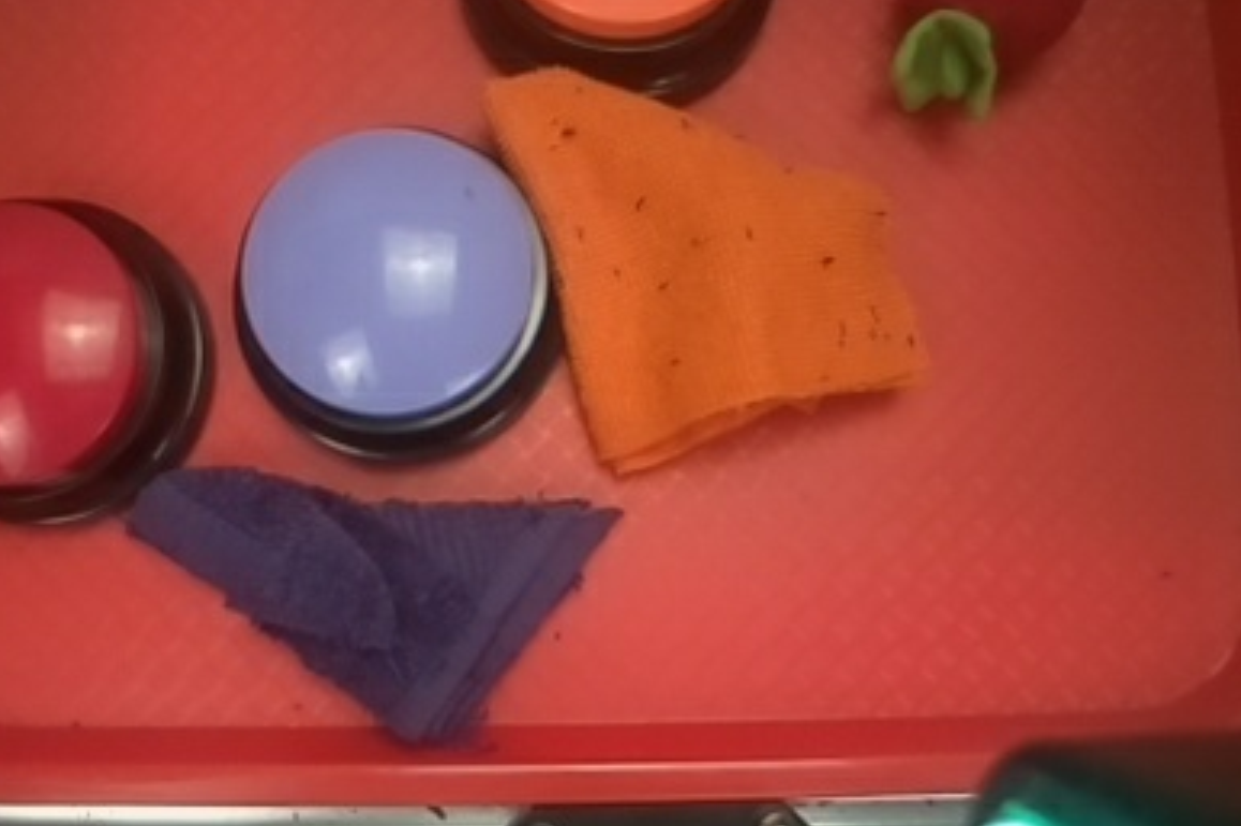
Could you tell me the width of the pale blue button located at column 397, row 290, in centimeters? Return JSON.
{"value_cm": 7.8}
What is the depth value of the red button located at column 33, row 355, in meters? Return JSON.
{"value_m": 0.257}
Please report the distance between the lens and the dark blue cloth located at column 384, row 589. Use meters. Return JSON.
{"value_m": 0.278}
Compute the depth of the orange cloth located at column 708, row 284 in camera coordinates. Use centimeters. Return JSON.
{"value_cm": 26.3}
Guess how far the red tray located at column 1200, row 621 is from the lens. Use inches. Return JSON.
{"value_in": 11.7}
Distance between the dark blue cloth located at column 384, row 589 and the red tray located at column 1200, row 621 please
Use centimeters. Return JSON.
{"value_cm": 23.0}
